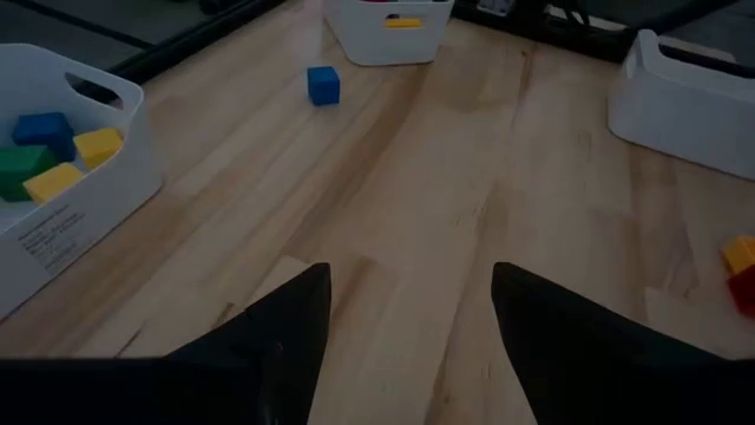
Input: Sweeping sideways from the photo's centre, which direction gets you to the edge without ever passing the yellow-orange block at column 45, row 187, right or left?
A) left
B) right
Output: B) right
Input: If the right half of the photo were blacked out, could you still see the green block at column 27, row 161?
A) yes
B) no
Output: A) yes
